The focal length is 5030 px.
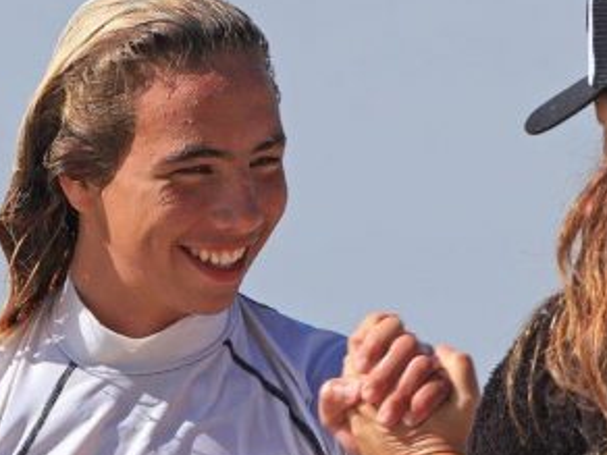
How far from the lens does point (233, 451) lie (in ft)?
32.8

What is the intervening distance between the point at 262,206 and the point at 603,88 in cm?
245

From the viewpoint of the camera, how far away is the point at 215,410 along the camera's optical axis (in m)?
10.1

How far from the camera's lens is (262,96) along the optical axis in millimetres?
10101

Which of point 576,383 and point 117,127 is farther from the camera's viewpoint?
point 117,127

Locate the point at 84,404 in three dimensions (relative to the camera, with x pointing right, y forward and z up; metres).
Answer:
(-0.44, 10.03, -0.35)

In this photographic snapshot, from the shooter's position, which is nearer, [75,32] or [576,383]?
[576,383]

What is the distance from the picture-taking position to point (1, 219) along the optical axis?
34.7 feet

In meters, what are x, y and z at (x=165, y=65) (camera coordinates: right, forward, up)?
(-0.28, 10.02, 0.32)

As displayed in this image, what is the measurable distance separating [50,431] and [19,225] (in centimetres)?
70

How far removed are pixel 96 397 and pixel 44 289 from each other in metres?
0.49

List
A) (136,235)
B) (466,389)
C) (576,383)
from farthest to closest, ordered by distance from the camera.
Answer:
(136,235) → (466,389) → (576,383)

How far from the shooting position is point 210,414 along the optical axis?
398 inches

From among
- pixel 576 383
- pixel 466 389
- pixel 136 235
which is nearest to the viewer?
pixel 576 383

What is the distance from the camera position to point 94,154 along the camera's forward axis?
1016 cm

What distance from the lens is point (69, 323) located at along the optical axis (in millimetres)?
10274

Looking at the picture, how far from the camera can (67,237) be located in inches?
414

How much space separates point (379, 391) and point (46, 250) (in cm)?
230

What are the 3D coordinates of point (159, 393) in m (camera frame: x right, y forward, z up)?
(-0.29, 10.12, -0.34)

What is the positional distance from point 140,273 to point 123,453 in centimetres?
38

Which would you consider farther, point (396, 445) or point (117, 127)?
point (117, 127)

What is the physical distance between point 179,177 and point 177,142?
0.07 meters

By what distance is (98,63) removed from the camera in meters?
10.1
